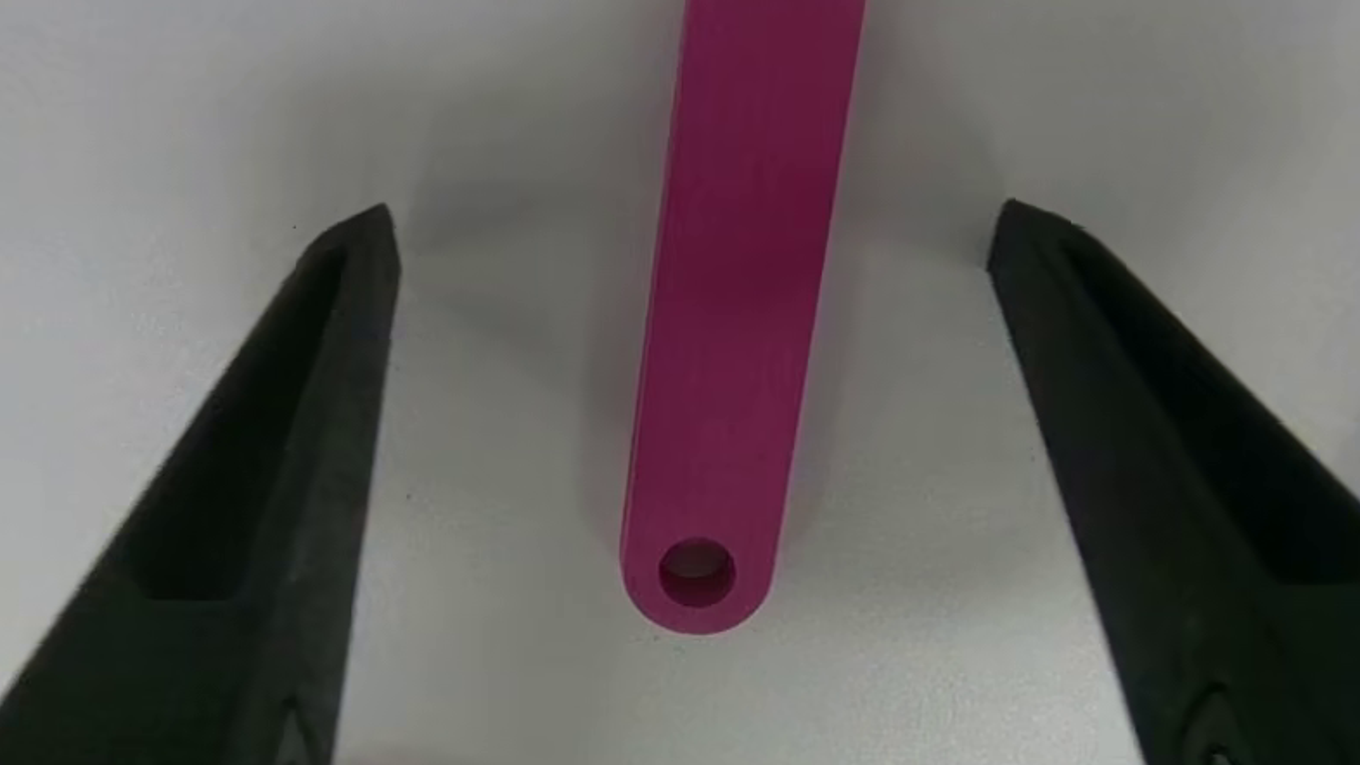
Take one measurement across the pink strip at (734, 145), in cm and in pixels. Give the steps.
True size: about 1.8 cm
Edges: (671, 138), (839, 159)
Size in pixels = sqrt((839 - 671)^2 + (159 - 138)^2) = 169 px
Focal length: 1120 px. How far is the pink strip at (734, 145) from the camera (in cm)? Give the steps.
Distance = focal length * true size / size in pixels = 1120 * 1.8 / 169 = 11.9 cm
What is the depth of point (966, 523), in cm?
13.7
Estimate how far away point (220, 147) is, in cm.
12.9
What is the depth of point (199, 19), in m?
0.125
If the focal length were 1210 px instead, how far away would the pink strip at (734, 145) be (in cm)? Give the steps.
Distance = focal length * true size / size in pixels = 1210 * 1.8 / 169 = 12.9 cm
